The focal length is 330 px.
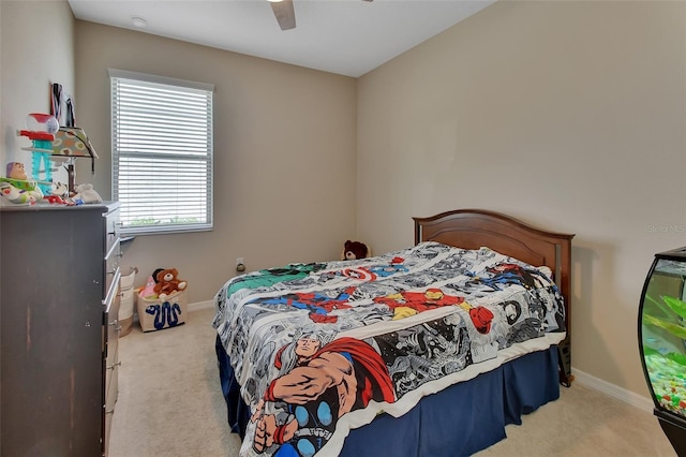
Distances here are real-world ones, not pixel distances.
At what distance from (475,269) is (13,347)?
254cm

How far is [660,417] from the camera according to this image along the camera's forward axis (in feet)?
4.43

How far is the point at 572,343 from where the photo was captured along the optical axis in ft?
7.79

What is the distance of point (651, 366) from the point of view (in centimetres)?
138

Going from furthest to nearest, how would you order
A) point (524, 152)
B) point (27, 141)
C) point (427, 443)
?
point (524, 152), point (27, 141), point (427, 443)

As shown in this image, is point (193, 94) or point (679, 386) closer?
point (679, 386)

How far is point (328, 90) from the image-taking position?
4.40 metres

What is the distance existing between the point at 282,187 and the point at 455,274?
8.11 ft

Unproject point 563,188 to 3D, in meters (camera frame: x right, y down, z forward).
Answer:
(1.60, -0.29, 2.39)

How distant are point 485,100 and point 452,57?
0.62 m

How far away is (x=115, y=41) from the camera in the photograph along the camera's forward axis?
3.18 metres

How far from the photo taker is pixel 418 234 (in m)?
3.56

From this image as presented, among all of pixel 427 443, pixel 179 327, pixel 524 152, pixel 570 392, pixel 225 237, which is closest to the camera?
pixel 427 443

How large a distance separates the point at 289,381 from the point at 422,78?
3341 mm

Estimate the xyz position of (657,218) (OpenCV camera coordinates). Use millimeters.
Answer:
(1869, -60, 1953)

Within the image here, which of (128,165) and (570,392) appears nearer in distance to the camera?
(570,392)

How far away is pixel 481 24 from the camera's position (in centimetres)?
290

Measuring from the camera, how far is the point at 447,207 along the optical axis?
10.8 ft

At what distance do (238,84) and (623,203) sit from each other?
12.3 feet

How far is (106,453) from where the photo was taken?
156 cm

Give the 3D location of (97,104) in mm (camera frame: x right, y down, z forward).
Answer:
(-2354, -1185, 3146)

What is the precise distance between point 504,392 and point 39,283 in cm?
228

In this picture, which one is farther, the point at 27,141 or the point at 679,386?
the point at 27,141
